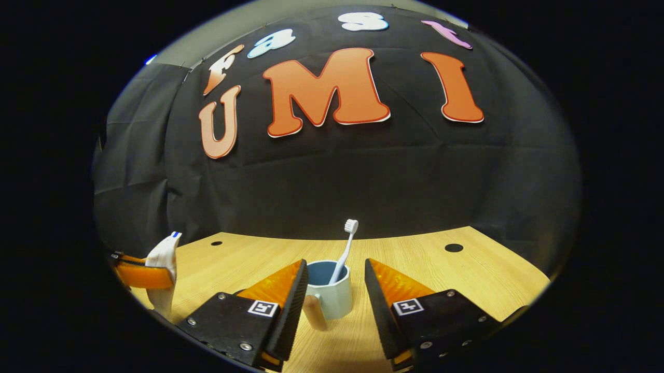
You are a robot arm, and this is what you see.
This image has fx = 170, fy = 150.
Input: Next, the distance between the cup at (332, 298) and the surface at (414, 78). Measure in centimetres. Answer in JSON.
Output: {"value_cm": 59.2}
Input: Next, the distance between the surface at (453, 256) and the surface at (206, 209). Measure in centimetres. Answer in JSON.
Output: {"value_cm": 104.9}
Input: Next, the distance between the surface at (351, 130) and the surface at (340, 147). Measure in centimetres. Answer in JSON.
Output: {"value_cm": 6.4}
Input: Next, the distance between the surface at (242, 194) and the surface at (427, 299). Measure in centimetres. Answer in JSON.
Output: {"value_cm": 67.0}
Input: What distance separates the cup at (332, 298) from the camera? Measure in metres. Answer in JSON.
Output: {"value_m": 0.184}
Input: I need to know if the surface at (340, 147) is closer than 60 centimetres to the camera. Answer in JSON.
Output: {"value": true}
